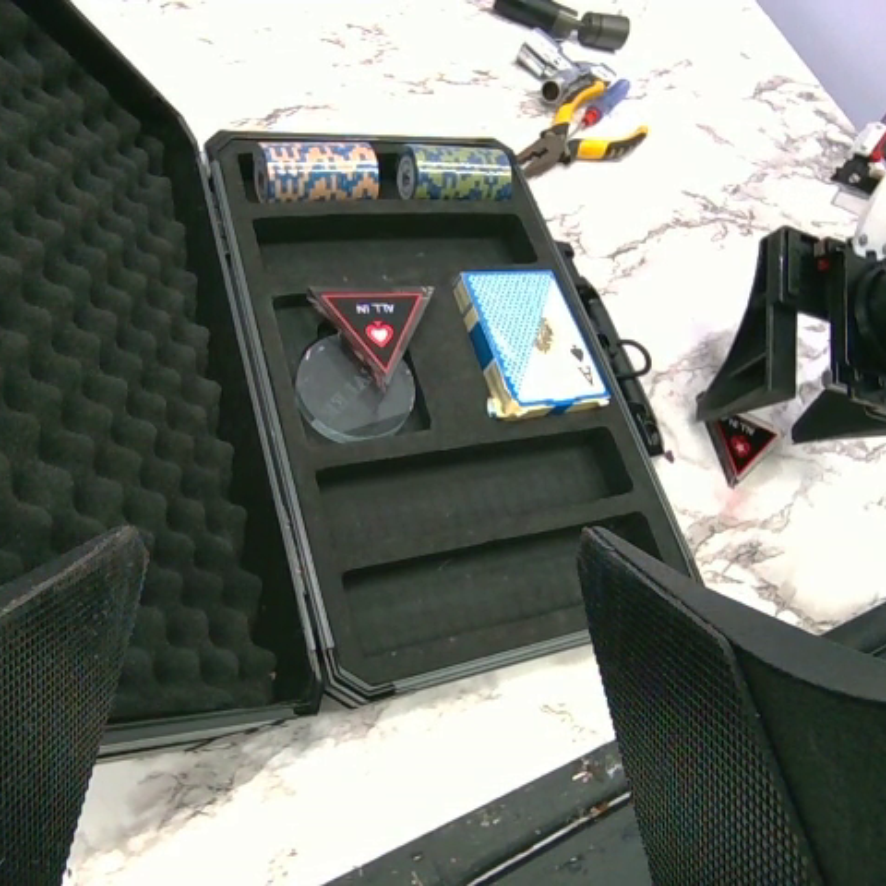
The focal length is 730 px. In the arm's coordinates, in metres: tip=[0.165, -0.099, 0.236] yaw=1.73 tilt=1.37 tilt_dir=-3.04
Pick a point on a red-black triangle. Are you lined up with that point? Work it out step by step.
Red-black triangle: pixel (375, 322)
Where the gripper would land, going straight down: (262, 687)
Offset right in the picture ≈ 0.045 m
Offset up in the picture ≈ 0.191 m
Picture right, in the arm's axes = (cos(yaw), sin(yaw)) = (cos(1.73), sin(1.73)) = (-0.159, 0.987)
Picture up, in the arm's axes = (-sin(yaw), cos(yaw)) = (-0.987, -0.159)
Move = offset right × picture right + offset up × picture up = 0.045 × (-0.159, 0.987) + 0.191 × (-0.987, -0.159) = (-0.196, 0.014) m
New position = tip + move = (0.165, -0.099) + (-0.196, 0.014) = (-0.031, -0.085) m
Distance to move = √((-0.196)² + 0.014²) = 0.196 m
Lined up (within 0.02 m)? 0.196 ≥ 0.02, so no
